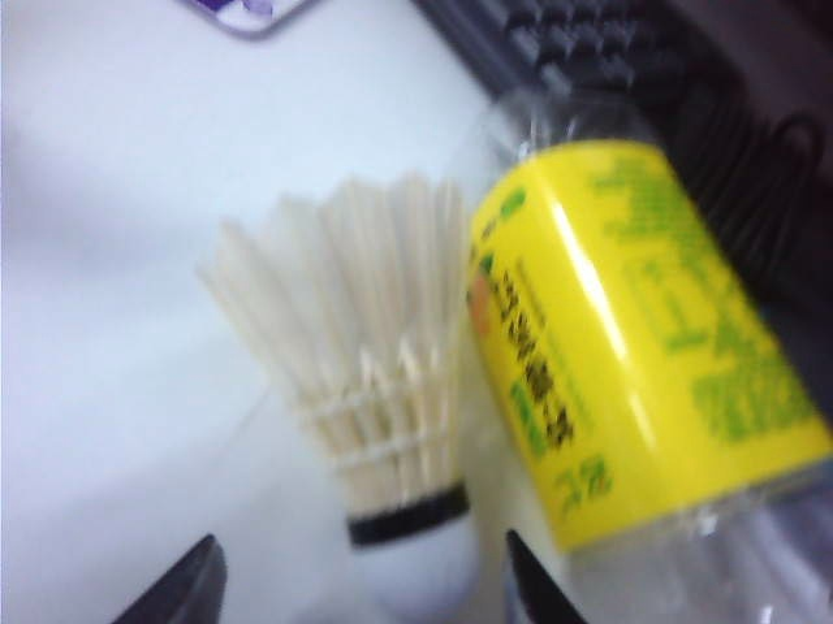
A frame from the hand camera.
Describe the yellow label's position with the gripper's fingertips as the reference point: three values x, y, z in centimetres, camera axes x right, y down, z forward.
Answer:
(5.4, -2.0, 2.0)
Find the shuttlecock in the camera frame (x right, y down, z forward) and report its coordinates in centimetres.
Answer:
(-1.5, -0.3, 11.0)
